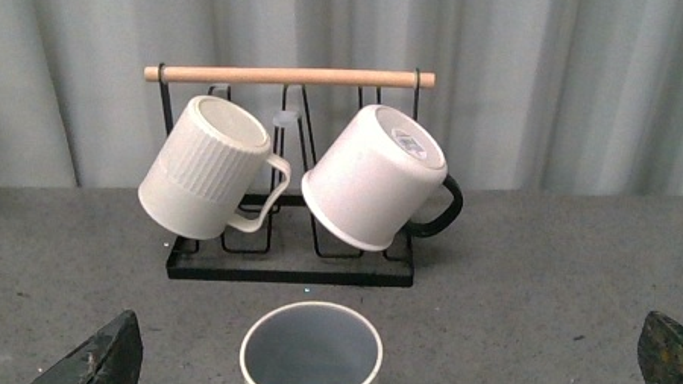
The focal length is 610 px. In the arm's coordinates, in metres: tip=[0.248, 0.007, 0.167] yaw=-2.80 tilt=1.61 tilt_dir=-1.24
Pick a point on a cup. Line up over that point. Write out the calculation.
Cup: pixel (308, 354)
Where the gripper would land: below the picture
Gap right in the picture: about -0.027 m
Gap up in the picture: about 0.231 m
Picture right, in the arm's axes = (cos(yaw), sin(yaw)) = (cos(-2.80), sin(-2.80)) = (-0.942, -0.335)
Picture up, in the arm's axes = (-sin(yaw), cos(yaw)) = (0.335, -0.942)
Move = gap right * picture right + gap up * picture up = -0.027 * (-0.942, -0.335) + 0.231 * (0.335, -0.942) = (0.103, -0.209) m
Goal = tip + move = (0.248, 0.007) + (0.103, -0.209) = (0.351, -0.202) m
Length of the move = sqrt(0.103^2 + (-0.209)^2) = 0.233 m
Lined up to begin with (within 0.02 m)? 0.233 >= 0.02, so no
